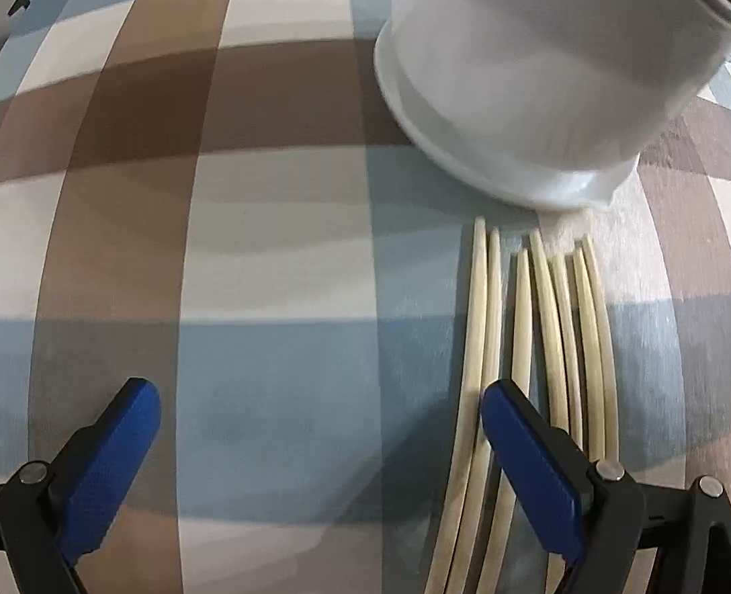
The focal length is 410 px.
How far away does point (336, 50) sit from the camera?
158 millimetres

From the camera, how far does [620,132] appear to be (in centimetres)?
9.2

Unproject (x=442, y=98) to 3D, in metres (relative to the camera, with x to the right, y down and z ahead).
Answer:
(0.024, -0.057, 0.110)

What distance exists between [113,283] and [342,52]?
13.4 cm

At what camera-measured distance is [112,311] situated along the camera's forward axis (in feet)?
0.399

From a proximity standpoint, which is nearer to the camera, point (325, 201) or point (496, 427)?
point (496, 427)

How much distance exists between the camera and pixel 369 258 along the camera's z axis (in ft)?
0.437

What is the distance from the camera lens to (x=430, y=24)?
92mm

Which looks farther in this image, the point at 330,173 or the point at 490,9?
the point at 330,173

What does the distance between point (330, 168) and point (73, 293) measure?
104 mm

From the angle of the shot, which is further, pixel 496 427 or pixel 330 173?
pixel 330 173

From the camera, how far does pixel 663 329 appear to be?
0.135 metres

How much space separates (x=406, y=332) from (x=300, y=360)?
33 millimetres

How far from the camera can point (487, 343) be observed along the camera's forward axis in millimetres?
126

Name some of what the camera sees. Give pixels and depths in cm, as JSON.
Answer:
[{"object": "white divided holder", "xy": [543, 18], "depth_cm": 6.6}, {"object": "checked cloth", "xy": [254, 191], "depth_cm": 13.7}]

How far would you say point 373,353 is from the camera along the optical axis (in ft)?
0.410

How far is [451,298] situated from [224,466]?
0.288ft

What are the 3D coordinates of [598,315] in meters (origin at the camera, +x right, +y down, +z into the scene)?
(0.084, 0.008, 0.133)
